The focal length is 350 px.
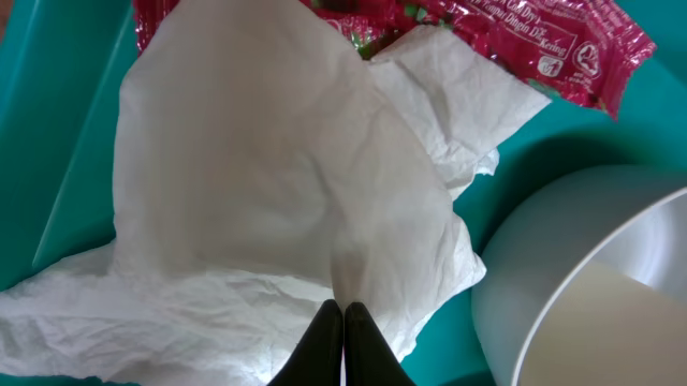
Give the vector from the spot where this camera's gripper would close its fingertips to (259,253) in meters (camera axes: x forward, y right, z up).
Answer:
(0.003, -0.023, 0.017)

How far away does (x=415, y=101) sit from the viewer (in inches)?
3.84

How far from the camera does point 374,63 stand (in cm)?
9.6

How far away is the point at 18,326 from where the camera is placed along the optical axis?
0.11 meters

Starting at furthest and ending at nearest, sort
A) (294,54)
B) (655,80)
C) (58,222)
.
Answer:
(655,80) > (58,222) > (294,54)

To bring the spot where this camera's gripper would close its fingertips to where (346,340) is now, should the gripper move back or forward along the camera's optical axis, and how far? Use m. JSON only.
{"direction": "back", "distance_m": 0.020}

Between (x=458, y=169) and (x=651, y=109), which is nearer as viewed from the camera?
(x=458, y=169)

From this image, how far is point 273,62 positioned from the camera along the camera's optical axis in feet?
0.29

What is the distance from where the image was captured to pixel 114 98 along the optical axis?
101 millimetres

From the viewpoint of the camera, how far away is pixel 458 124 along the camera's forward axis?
0.10m

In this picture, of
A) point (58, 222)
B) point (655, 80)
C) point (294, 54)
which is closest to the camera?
point (294, 54)

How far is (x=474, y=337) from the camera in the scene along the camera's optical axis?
0.16 meters

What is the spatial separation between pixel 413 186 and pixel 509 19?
0.05 meters

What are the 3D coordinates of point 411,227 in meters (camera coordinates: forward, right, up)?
(0.099, 0.019, -0.010)

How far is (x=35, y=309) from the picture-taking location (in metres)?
0.11

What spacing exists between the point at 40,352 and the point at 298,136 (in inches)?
4.50

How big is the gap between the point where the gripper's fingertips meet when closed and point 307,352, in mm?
31

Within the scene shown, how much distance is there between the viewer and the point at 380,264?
0.10 meters

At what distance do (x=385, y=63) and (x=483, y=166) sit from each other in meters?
0.04

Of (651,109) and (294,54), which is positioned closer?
(294,54)

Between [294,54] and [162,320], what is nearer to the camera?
[294,54]

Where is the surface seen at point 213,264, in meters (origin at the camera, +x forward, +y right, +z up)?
(0.096, -0.036, -0.019)

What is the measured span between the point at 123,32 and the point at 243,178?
2.09 inches

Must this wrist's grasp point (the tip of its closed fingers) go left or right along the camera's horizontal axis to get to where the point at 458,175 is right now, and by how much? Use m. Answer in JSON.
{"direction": "right", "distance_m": 0.037}

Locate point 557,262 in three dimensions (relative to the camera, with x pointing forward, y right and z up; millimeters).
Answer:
(97, 60, -19)

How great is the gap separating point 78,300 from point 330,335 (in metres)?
0.09
